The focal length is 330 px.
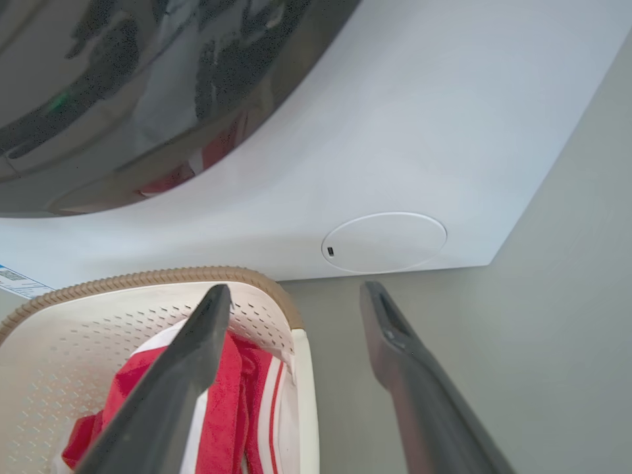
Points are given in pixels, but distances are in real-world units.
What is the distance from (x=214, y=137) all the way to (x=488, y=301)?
31.6cm

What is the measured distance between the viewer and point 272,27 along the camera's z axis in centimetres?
14.0

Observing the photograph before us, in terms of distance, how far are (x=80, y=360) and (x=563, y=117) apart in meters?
0.443

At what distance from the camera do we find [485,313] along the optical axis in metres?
0.340

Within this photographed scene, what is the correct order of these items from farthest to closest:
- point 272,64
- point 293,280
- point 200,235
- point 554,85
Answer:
point 293,280
point 200,235
point 554,85
point 272,64

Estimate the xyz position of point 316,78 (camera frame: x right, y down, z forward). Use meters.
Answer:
(0.000, -0.089, 0.187)

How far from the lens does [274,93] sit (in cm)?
16.3

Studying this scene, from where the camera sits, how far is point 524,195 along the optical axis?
0.957 ft

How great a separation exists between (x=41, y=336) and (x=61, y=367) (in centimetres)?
3.8

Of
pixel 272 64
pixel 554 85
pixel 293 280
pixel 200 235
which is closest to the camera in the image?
pixel 272 64

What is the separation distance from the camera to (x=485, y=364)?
31.3 cm

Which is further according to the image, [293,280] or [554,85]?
[293,280]

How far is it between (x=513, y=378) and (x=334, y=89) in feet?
0.987

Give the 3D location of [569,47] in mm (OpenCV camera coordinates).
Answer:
(136, -102, 184)

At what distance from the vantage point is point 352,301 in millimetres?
369

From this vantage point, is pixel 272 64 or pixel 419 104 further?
pixel 419 104

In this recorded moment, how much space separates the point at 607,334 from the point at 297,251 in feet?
1.010

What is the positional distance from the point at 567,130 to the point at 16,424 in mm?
479

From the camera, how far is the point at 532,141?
0.788ft

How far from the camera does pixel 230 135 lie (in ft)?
0.596

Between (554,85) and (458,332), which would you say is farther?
(458,332)

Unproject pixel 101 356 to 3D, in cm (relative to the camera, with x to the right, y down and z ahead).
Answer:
(-21.7, 12.0, 29.6)

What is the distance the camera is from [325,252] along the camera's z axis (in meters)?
0.354
